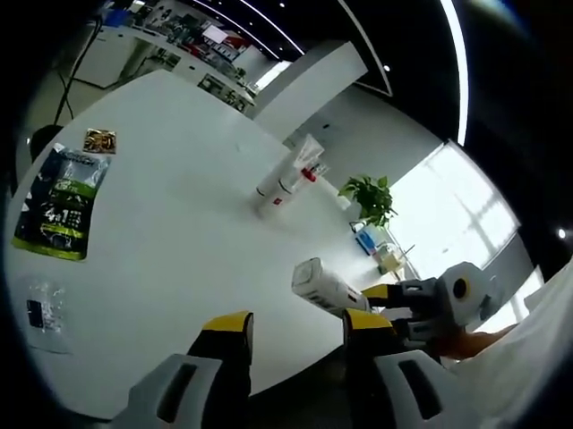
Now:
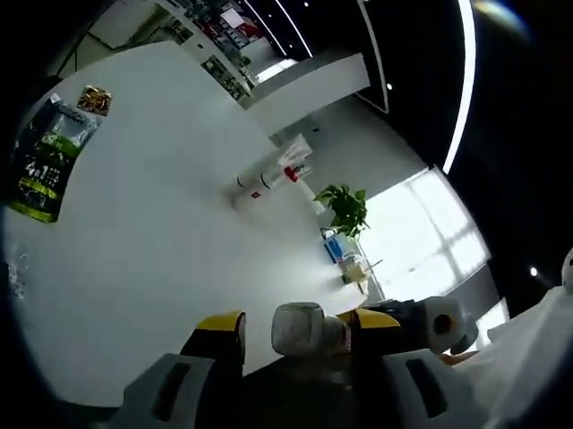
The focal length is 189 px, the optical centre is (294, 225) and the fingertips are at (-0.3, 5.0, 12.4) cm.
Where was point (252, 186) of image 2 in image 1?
[273, 193]
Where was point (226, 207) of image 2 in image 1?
[251, 218]
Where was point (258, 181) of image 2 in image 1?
[278, 188]
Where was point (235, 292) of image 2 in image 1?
[269, 300]
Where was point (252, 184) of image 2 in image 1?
[273, 191]
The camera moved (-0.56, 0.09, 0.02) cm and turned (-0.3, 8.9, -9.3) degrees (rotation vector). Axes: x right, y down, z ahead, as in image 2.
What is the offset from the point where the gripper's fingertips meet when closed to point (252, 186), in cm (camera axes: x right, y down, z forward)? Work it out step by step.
Same point in image 1: (273, 193)
Lens distortion: small
Corrected for the turn = (273, 193) rotated by (0.3, -8.9, 9.3) degrees = (248, 186)
Shift in x = 248 - 252 = -4 px, too small to triangulate
Depth by eye ≈ 34.9 cm
Right of the camera ≈ -8.0 cm
Down from the camera ≈ -7.5 cm
From the fingertips = (right, down, depth) - fingertips = (-8.0, -7.5, 34.9) - (-0.3, 5.0, 12.4) = (-7.7, -12.5, 22.5) cm
Is that point where the fingertips would close? no
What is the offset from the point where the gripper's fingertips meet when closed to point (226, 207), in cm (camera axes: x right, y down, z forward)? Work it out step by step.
Same point in image 1: (251, 218)
Lens distortion: small
Corrected for the turn = (251, 218) rotated by (0.3, -8.9, 9.3) degrees = (221, 207)
Shift in x = 221 - 226 = -5 px, too small to triangulate
Depth by eye ≈ 33.3 cm
Right of the camera ≈ -12.6 cm
Down from the camera ≈ -3.3 cm
From the fingertips = (right, down, depth) - fingertips = (-12.6, -3.3, 33.3) - (-0.3, 5.0, 12.4) = (-12.3, -8.3, 20.9) cm
Is that point where the fingertips would close? no
